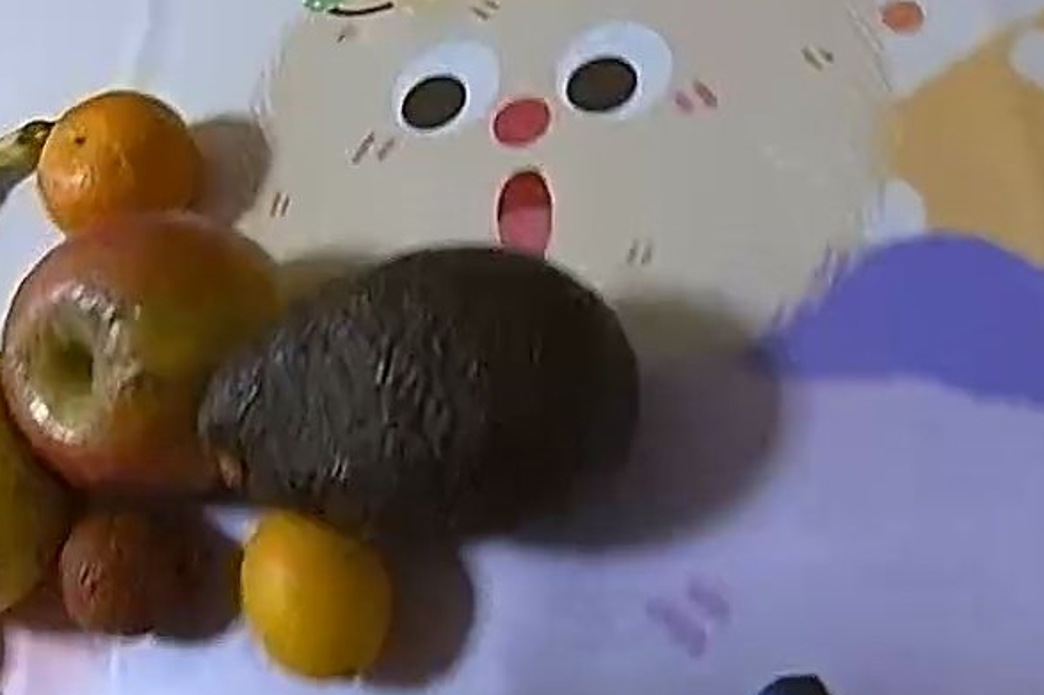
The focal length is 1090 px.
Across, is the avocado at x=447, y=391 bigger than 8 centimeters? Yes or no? No
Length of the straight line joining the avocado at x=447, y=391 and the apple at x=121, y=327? About 7.4 centimeters
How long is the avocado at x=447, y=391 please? About 8.0 centimeters
